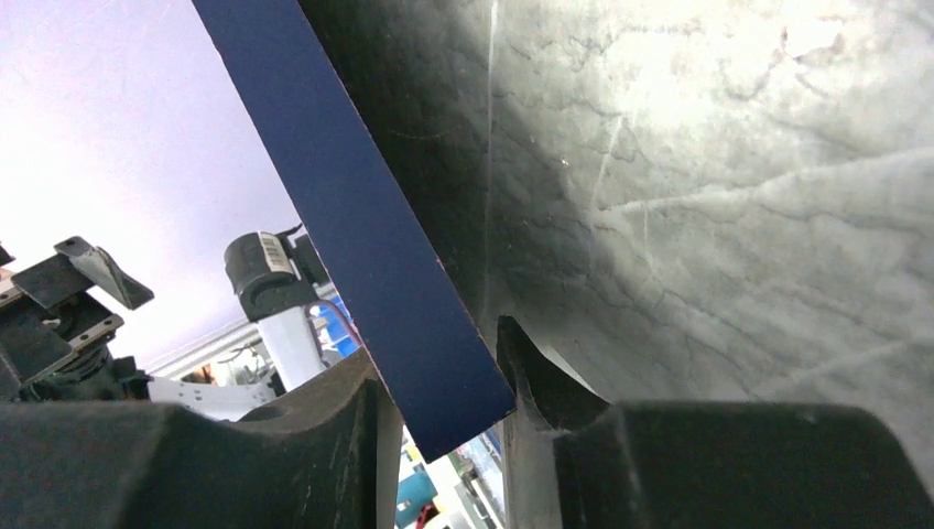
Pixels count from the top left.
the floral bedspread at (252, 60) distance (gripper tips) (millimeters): not in the image
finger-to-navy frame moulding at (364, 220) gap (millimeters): 63
